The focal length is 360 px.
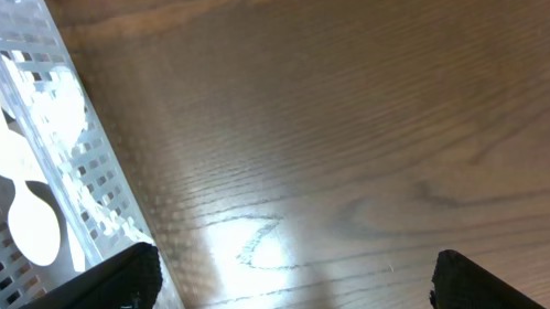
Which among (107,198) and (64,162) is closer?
(64,162)

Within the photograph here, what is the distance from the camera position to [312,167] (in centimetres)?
30.8

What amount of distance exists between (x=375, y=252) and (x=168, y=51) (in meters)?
0.250

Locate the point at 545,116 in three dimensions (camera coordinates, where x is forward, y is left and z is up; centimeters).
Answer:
(29.0, -23.1, 3.2)

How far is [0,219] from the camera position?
0.312 metres

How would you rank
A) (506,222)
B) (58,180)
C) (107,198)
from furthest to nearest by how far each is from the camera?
(506,222) > (107,198) > (58,180)

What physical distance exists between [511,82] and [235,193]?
0.828 feet

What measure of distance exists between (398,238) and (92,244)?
24.6cm

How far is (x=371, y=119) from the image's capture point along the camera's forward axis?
0.972ft

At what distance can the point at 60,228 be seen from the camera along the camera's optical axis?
316 millimetres

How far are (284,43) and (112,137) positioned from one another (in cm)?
16.3

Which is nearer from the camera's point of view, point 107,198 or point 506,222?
point 107,198

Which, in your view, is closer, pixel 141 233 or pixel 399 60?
pixel 399 60

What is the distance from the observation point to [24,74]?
229 mm

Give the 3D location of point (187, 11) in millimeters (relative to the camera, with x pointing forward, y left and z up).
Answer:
(280, 68, 112)

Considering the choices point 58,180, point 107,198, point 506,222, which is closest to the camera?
point 58,180

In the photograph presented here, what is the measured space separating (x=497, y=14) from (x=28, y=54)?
0.345 meters

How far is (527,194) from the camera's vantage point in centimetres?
30.8

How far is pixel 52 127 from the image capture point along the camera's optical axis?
241mm

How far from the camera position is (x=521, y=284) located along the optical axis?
0.330 meters

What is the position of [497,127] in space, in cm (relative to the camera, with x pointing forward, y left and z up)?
(29.4, -19.1, 2.3)

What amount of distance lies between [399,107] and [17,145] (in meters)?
0.310

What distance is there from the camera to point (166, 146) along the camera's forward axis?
30.7 centimetres
